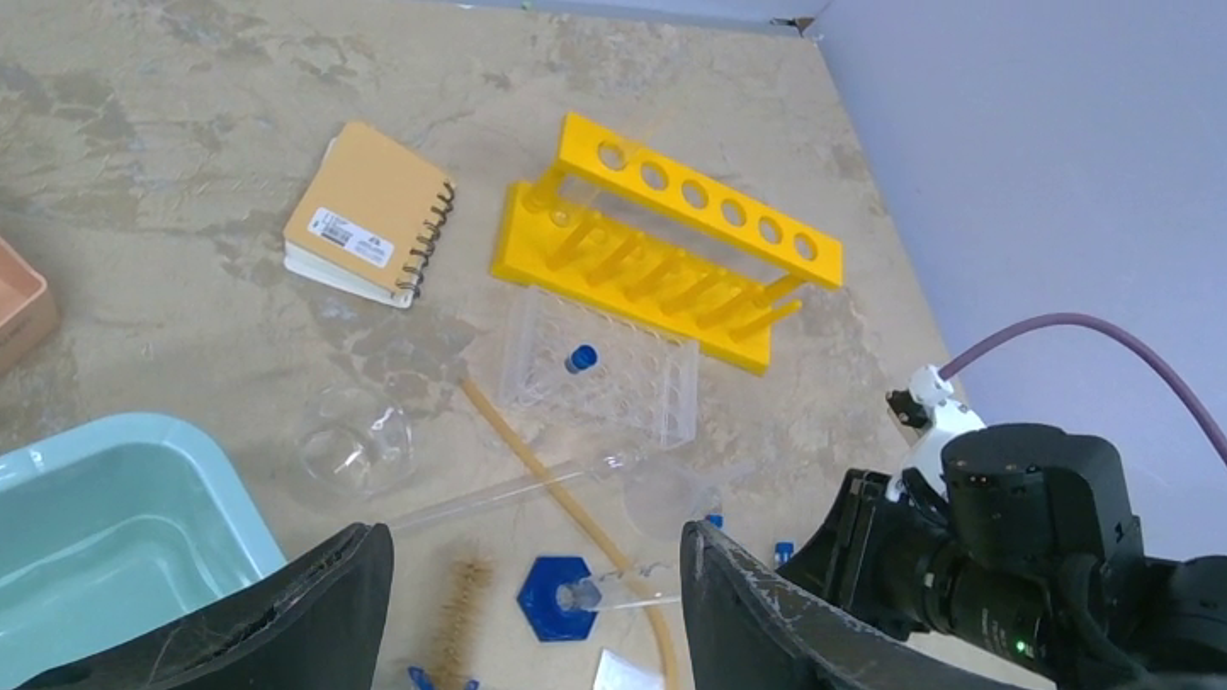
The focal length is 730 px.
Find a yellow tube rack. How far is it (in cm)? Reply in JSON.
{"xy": [568, 250], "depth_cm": 48.7}
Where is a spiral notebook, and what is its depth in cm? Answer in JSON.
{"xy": [367, 220], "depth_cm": 45.9}
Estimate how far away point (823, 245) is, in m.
0.529
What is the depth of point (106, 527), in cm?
31.9
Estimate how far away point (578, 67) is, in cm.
60.1
